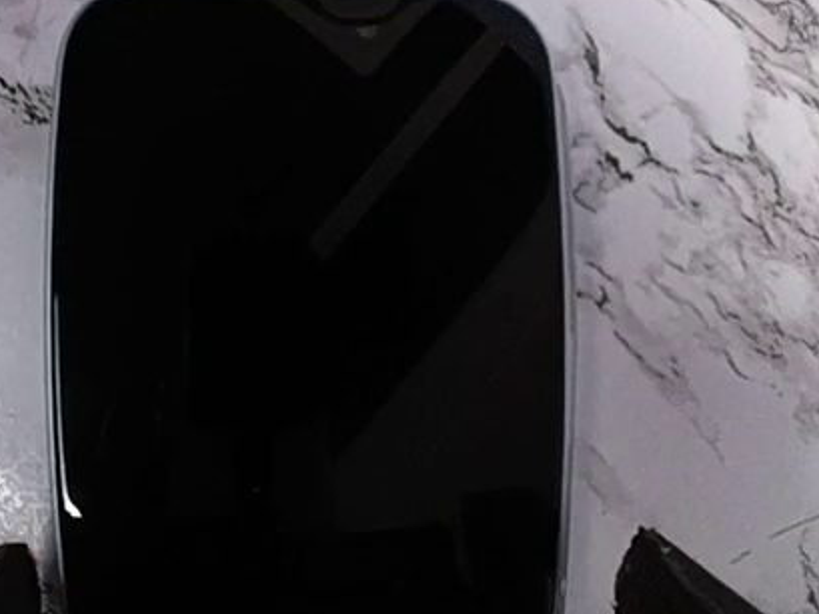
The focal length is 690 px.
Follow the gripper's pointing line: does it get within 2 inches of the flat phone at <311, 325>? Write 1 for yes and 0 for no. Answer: 1
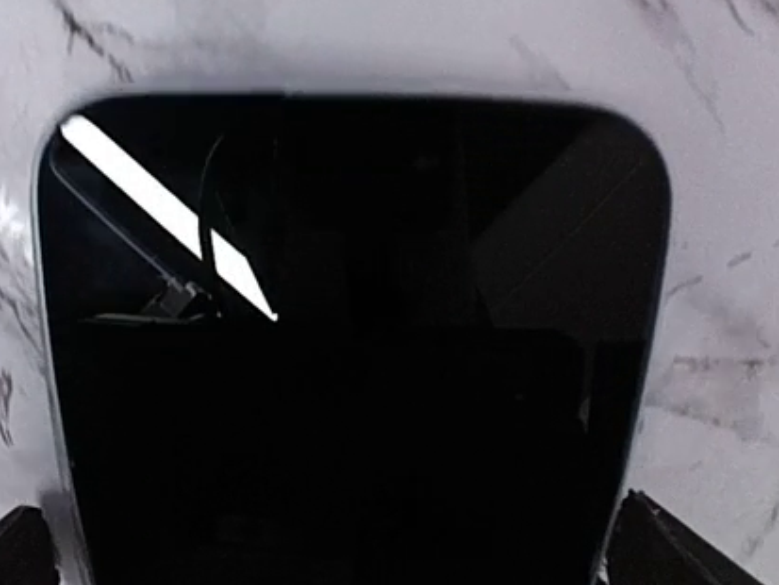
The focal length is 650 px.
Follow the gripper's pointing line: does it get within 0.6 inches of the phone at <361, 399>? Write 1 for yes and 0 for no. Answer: 0
